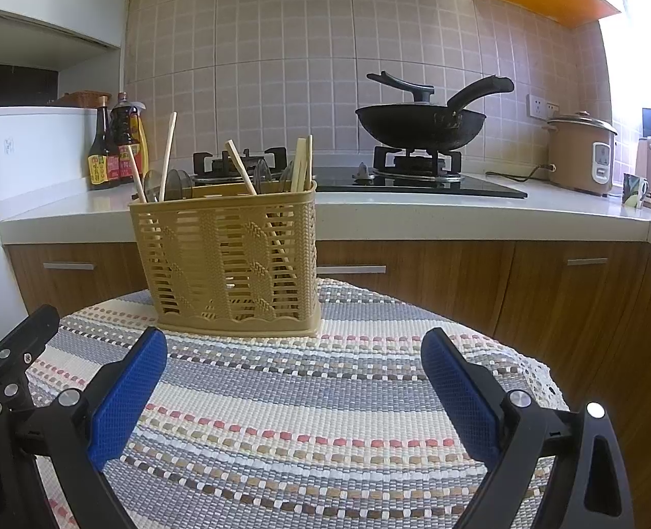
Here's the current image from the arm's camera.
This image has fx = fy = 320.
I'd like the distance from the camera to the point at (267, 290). About 29.4 centimetres.
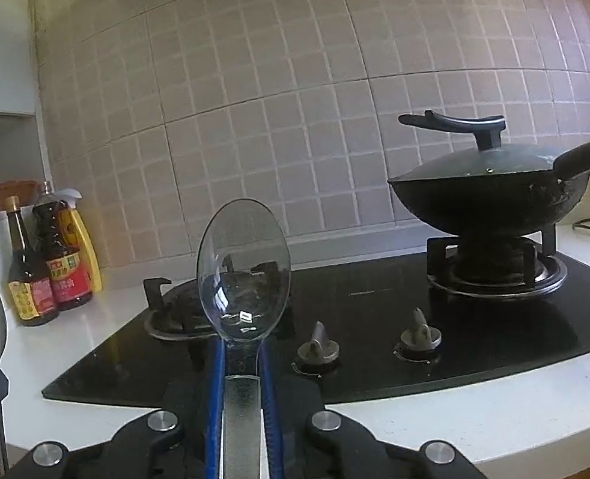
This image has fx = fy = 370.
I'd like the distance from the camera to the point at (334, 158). About 74.6 centimetres.
